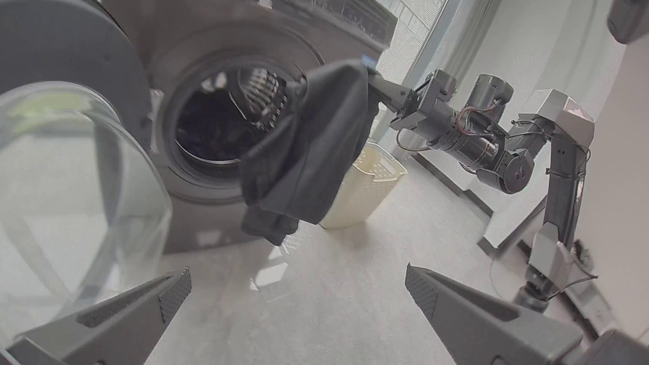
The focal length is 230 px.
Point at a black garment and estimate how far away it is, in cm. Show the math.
Position in the image: (292, 174)
Edge pixels: (272, 130), (346, 171)
Size in pixels = √((346 − 272)² + (171 − 130)²) = 85 px
Physical size ≈ 10.6 cm
Depth = focal length × physical size ÷ size in pixels = 230 × 10.6 ÷ 85 = 28.7 cm
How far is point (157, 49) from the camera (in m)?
0.30
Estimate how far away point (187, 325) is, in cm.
48.1
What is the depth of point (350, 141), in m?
0.27
